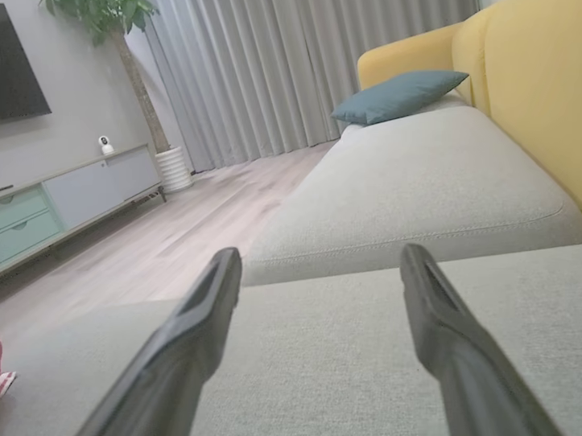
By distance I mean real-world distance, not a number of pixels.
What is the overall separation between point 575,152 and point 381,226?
12.32 inches

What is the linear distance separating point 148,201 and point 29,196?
127.1 centimetres

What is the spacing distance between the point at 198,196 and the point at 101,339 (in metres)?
2.710

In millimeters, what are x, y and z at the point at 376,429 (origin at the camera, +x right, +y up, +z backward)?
(51, -128, -231)

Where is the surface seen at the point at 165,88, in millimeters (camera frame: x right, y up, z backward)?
(-1274, 1324, -4155)

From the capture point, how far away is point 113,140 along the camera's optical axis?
133.49 inches

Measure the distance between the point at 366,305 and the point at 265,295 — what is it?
0.136 metres

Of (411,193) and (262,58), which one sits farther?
(262,58)

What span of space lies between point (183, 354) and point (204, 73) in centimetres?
424.2

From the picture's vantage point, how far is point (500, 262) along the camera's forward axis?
37.6 cm

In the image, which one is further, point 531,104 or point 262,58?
point 262,58

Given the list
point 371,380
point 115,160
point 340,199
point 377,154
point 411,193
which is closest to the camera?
point 371,380

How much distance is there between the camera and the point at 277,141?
13.141 ft

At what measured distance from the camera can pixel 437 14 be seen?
10.562 feet

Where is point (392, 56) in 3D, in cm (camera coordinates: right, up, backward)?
(68.9, 109.4, -267.0)

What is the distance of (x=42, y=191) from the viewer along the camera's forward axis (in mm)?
2335

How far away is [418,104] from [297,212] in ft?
3.567

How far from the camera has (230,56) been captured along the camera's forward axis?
3.841 meters

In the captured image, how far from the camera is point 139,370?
72 mm

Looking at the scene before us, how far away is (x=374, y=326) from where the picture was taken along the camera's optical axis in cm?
32.8

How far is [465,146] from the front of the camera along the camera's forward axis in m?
0.862

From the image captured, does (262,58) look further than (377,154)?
Yes

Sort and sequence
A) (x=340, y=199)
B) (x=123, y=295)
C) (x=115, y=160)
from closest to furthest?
(x=340, y=199) → (x=123, y=295) → (x=115, y=160)
